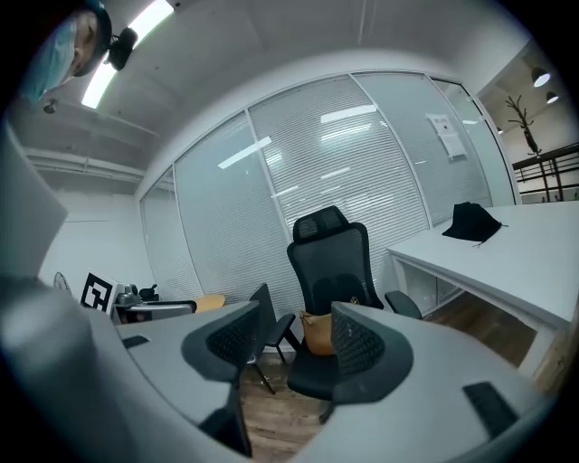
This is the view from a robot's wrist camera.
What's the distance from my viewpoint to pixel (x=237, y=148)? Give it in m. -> 1.09 m
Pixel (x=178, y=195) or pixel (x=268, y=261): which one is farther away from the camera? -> Pixel (x=178, y=195)
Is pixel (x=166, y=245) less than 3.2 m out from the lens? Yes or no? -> Yes
